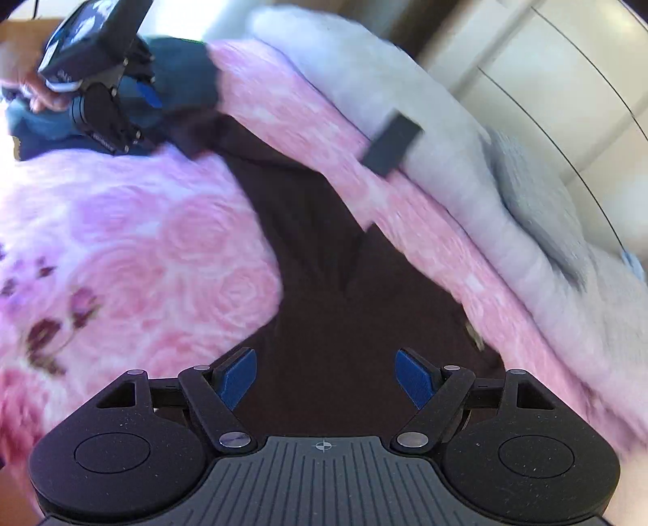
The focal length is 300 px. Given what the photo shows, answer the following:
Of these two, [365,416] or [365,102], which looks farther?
[365,102]

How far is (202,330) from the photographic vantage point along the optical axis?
26.8 cm

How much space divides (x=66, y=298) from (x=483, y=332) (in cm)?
56.4

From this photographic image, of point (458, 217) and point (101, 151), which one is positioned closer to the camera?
point (101, 151)

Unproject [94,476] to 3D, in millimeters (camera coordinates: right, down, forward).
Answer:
(-44, 38, 37)

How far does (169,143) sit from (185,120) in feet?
0.137

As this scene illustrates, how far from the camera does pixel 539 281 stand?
0.481m

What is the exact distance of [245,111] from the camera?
0.445 meters

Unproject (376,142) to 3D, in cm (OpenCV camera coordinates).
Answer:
(10.8, -25.1, 48.2)

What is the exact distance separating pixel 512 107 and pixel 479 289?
4.819 feet

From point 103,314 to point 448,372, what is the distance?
0.285 m

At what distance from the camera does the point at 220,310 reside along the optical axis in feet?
0.934

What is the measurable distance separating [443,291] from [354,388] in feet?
0.706

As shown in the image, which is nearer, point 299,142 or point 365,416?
point 365,416

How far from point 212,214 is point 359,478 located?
334mm

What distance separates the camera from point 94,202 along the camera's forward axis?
26.9 centimetres

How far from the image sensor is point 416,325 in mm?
365

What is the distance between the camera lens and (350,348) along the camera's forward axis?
31.6cm

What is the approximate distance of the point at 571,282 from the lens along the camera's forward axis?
45.7 cm

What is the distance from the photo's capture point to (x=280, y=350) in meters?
0.288

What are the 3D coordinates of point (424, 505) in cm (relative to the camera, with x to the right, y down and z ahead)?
(1.8, 3.8, 3.7)
